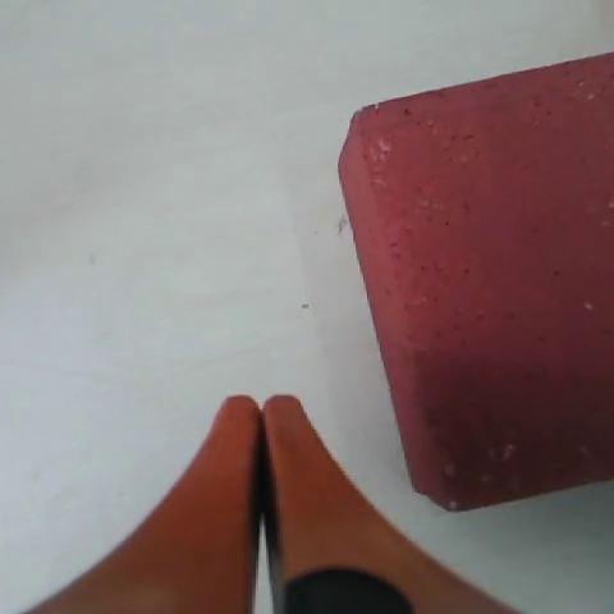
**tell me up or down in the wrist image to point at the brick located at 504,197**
up

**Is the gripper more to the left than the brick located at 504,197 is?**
yep

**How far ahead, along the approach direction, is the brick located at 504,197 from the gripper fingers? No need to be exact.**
0.08 meters

